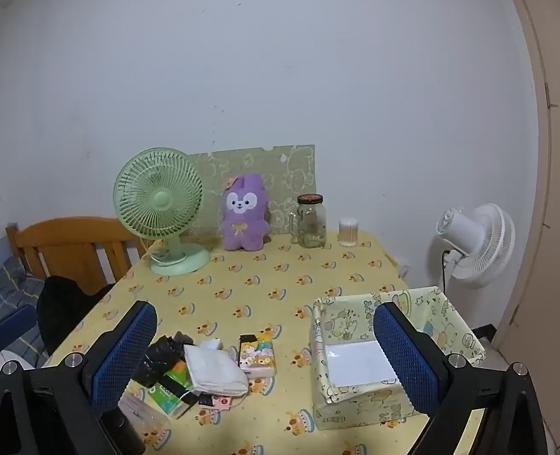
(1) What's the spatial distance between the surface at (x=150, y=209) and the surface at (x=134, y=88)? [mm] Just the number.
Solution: 488
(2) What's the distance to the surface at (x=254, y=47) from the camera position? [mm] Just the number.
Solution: 654
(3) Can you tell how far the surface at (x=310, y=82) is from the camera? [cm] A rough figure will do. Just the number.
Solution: 70
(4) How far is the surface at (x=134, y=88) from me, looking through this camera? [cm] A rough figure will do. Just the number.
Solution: 68
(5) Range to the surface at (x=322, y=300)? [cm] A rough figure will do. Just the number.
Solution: 34
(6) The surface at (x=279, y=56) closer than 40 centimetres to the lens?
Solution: No.
